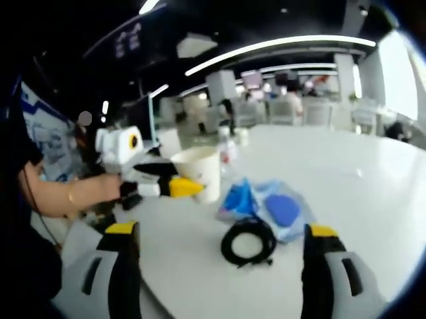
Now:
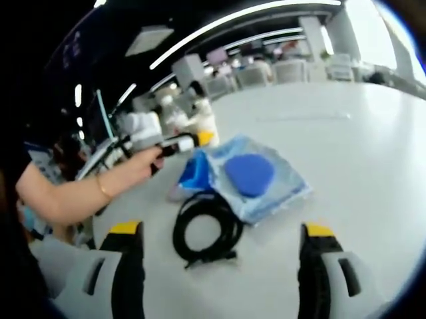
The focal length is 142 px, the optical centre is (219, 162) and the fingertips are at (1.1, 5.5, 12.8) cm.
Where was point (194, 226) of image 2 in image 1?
[241, 240]
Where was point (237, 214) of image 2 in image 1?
[275, 236]
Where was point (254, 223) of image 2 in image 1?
[286, 244]
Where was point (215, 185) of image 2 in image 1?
[259, 213]
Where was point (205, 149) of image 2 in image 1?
[249, 182]
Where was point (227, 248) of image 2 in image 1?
[265, 256]
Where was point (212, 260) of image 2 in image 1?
[253, 264]
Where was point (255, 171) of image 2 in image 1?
[286, 209]
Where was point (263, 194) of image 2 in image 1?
[291, 225]
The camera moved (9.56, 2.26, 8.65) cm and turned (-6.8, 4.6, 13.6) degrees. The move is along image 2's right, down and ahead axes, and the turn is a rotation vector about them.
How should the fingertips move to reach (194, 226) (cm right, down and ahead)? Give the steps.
Same point in image 1: (241, 240)
Lens distortion: too large to triangulate
Depth by eye ≈ 20.1 cm
Right of the camera ≈ -3.8 cm
Down from the camera ≈ 10.1 cm
Offset = (right, down, depth) - fingertips = (-3.8, 10.1, 20.1) - (1.1, 5.5, 12.8) = (-4.9, 4.6, 7.3) cm
If I closed now, would that point be between the fingertips? no
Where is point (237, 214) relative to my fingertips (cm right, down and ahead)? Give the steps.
Same point in image 1: (275, 236)
Lens distortion: too large to triangulate
Depth by eye ≈ 16.9 cm
Right of the camera ≈ 2.3 cm
Down from the camera ≈ 6.7 cm
Offset = (right, down, depth) - fingertips = (2.3, 6.7, 16.9) - (1.1, 5.5, 12.8) = (1.2, 1.2, 4.1) cm
If I closed now, would that point be between the fingertips? no
